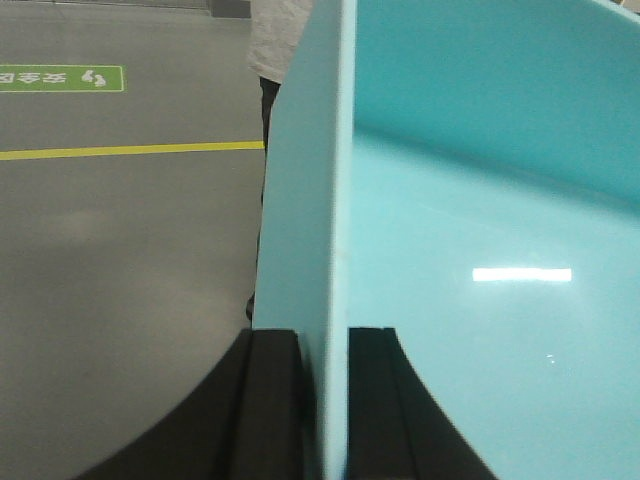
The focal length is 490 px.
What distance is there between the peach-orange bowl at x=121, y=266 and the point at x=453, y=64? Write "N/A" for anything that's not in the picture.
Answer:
N/A
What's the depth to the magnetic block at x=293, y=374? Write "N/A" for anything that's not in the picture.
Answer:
N/A
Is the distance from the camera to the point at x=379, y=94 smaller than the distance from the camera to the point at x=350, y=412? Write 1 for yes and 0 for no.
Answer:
0
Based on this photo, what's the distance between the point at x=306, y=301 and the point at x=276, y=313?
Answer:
1.5 inches
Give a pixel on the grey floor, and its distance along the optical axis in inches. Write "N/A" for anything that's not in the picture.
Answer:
x=120, y=260, 58.2 inches
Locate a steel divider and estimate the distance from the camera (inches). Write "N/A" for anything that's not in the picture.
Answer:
N/A
